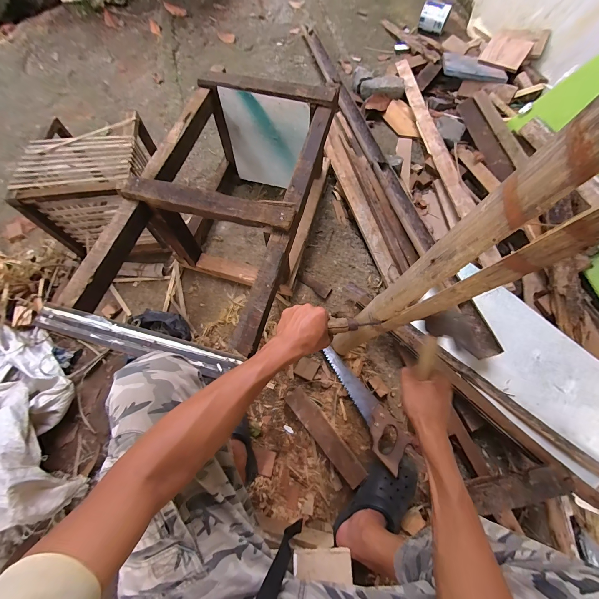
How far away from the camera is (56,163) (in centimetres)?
83.2

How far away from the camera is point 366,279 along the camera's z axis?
0.965 metres

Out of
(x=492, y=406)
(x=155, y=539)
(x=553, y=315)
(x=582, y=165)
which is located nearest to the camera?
(x=582, y=165)

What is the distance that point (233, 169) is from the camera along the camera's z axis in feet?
3.593

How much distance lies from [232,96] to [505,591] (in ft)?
3.754

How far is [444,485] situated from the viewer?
0.359m

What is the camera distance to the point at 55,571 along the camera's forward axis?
8.15 inches

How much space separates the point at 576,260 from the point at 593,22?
3.143 ft

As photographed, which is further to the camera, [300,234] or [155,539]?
[300,234]

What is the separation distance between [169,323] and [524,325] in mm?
1048

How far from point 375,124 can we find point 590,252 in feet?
3.059

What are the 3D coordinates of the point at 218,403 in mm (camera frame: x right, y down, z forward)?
(-103, 133, 354)

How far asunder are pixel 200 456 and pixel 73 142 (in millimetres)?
1026

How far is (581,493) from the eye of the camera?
0.654 m

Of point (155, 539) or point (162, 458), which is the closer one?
point (162, 458)

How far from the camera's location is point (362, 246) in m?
1.008

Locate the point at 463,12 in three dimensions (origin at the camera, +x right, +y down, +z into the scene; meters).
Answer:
(0.874, -1.528, 1.478)

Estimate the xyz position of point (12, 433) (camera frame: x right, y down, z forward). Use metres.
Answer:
(-0.657, 0.306, 0.635)

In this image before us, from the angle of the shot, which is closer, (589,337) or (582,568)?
(582,568)

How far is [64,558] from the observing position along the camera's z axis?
0.213m

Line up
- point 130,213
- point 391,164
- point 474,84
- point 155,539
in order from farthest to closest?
1. point 474,84
2. point 391,164
3. point 130,213
4. point 155,539

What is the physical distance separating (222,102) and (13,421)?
3.342 feet

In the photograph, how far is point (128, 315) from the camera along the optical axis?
3.087 ft
